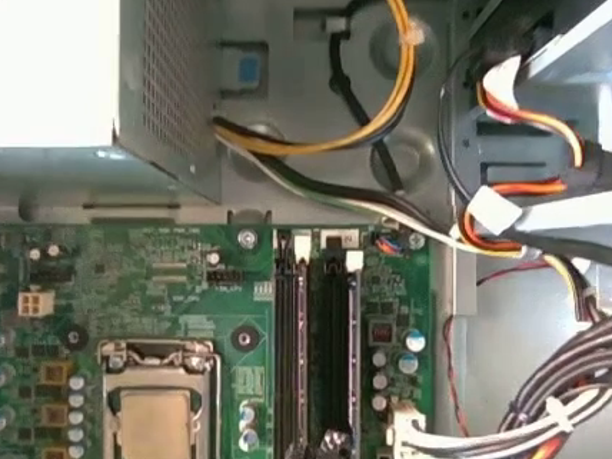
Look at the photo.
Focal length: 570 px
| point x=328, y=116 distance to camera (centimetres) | 26 |
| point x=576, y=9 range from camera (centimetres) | 16 |
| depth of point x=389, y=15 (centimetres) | 26 |
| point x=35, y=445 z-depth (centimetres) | 24 |
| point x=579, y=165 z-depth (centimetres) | 17 |
